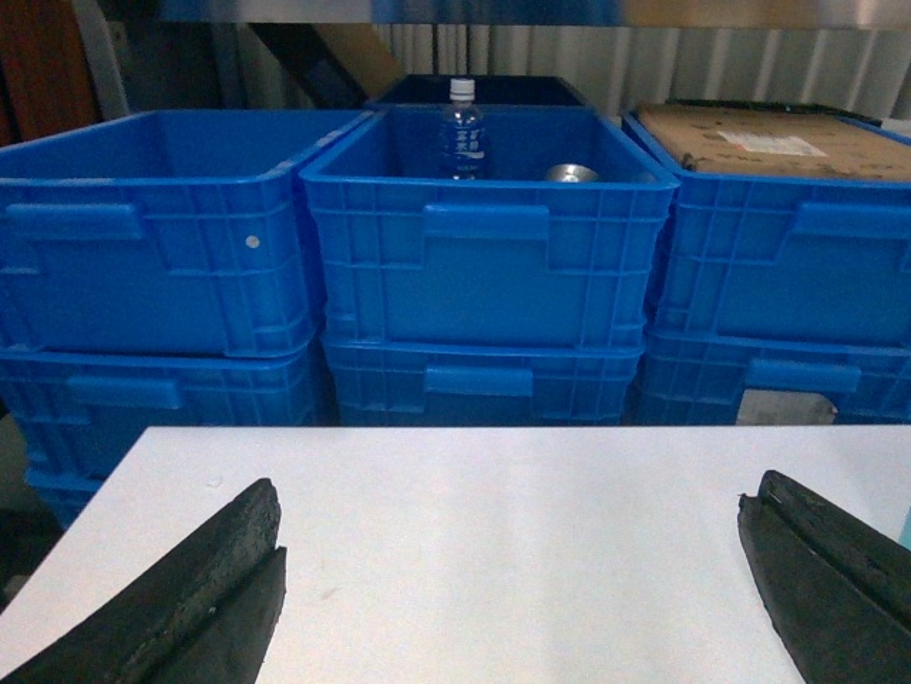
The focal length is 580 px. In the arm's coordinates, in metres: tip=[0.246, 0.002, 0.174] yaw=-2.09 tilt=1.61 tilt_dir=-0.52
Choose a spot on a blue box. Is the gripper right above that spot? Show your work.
Blue box: at (510, 260)
Going straight down, the gripper lands: below the picture
Gap right in the picture ≈ 0.028 m
Gap up in the picture ≈ 0.398 m
Picture right, in the arm's axes = (cos(yaw), sin(yaw)) = (cos(-2.09), sin(-2.09)) = (-0.496, -0.868)
Picture up, in the arm's axes = (-sin(yaw), cos(yaw)) = (0.868, -0.496)
Move = gap right × picture right + gap up × picture up = 0.028 × (-0.496, -0.868) + 0.398 × (0.868, -0.496) = (0.332, -0.222) m
Goal = tip + move = (0.246, 0.002) + (0.332, -0.222) = (0.578, -0.220) m
Length of the move = √(0.332² + (-0.222)²) = 0.399 m
Lined up (within 0.02 m)? 0.399 ≥ 0.02, so no
